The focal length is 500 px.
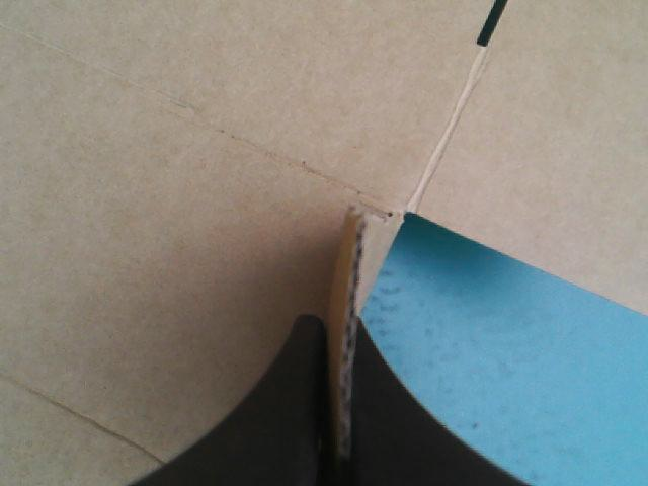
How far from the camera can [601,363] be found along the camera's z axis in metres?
0.214

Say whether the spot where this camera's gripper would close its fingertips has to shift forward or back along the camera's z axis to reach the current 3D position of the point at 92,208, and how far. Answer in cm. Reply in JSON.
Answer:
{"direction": "forward", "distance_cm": 2.7}

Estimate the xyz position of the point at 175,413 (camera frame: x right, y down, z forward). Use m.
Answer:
(-0.042, 0.055, 0.143)

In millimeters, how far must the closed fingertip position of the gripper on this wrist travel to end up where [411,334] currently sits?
91

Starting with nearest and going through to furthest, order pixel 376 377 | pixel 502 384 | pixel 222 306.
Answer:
pixel 376 377
pixel 222 306
pixel 502 384

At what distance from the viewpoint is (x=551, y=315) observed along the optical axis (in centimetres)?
21.3

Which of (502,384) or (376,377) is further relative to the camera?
(502,384)

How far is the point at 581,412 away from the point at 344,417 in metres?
0.176

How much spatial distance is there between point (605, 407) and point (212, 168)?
191 millimetres

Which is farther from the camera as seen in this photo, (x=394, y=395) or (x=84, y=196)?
(x=84, y=196)

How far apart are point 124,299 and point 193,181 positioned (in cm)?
4.0

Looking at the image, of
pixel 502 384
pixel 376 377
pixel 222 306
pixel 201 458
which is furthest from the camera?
pixel 502 384

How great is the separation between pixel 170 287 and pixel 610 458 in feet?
0.640

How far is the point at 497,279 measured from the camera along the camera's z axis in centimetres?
21.1

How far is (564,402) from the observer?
8.30 inches

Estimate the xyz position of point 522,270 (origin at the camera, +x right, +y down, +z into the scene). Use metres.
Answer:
(0.085, 0.022, 0.213)

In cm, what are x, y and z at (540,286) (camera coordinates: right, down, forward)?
(9.2, 2.8, 21.3)

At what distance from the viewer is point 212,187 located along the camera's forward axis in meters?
0.148

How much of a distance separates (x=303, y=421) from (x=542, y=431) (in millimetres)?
173

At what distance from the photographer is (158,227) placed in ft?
0.485

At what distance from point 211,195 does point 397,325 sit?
0.099m

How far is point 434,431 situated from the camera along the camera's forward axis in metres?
0.073

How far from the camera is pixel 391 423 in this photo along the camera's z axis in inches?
2.97

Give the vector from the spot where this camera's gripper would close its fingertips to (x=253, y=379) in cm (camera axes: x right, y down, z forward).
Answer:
(-2.1, 1.3, 1.9)

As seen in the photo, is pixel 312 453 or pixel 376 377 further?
pixel 376 377

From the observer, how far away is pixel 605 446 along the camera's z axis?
0.212m

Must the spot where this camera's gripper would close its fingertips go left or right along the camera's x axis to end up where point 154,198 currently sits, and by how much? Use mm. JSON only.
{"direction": "left", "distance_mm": 51}
